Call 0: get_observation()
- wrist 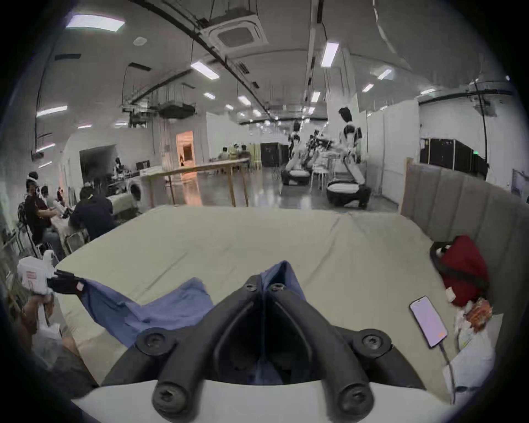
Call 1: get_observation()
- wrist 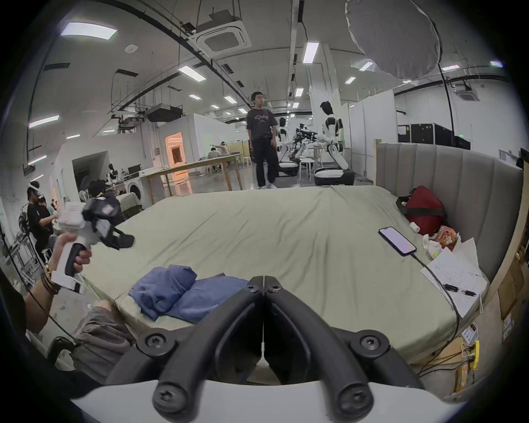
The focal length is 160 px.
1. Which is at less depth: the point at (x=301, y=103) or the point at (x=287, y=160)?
The point at (x=287, y=160)
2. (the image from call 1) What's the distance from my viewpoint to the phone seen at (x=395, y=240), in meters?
Approximately 0.42 meters
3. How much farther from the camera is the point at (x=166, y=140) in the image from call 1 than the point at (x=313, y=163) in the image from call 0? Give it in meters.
1.83 meters
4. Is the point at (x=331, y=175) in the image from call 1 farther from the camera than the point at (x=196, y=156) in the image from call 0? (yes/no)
No
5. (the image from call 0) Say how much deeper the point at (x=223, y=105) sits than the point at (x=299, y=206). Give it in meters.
Approximately 4.55 meters
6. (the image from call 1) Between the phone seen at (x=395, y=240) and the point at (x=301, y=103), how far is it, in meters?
Approximately 8.84 meters
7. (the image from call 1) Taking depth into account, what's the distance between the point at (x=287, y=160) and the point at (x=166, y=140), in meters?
Approximately 6.41 meters
